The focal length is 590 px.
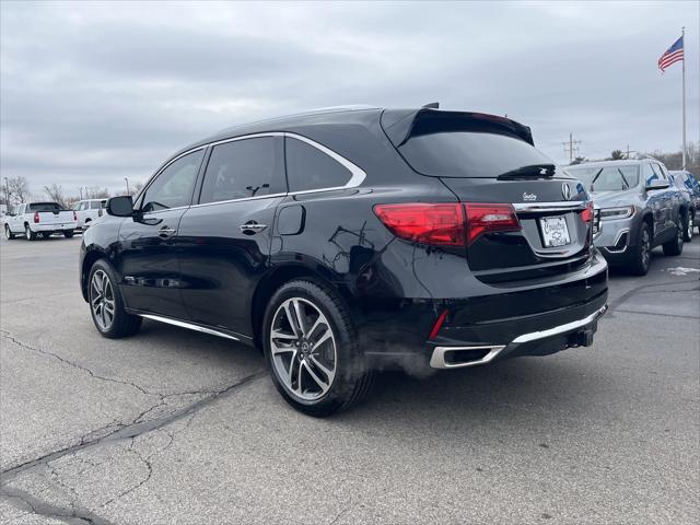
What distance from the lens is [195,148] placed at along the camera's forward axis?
15.4 ft

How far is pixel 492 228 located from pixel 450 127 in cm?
80

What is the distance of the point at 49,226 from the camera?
27781 mm

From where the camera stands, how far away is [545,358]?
4594mm

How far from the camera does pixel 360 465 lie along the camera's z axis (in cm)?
293

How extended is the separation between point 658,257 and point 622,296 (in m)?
4.56

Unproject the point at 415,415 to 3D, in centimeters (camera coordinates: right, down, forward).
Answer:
(39, 91, 352)

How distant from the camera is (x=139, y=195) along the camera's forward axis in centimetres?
520

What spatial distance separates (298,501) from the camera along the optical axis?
262 cm

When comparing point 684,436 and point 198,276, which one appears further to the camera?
point 198,276

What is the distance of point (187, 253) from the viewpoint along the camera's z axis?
433cm

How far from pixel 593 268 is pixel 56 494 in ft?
10.2

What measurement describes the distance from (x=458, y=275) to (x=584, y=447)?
113 cm

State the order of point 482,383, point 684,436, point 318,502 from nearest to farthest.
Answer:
point 318,502 < point 684,436 < point 482,383

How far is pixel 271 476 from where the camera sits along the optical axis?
2848mm

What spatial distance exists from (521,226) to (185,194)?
8.81 feet

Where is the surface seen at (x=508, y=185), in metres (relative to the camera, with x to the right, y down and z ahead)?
(0.83, -0.40, 3.11)

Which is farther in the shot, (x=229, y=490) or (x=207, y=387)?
(x=207, y=387)

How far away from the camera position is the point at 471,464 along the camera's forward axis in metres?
2.91

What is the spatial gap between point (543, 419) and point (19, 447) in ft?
9.62

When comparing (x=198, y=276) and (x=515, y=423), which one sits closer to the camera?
(x=515, y=423)

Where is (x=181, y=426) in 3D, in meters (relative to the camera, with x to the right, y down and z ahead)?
(-0.99, 0.96, 3.47)

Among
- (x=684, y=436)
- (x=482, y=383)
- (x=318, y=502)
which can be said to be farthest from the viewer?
(x=482, y=383)
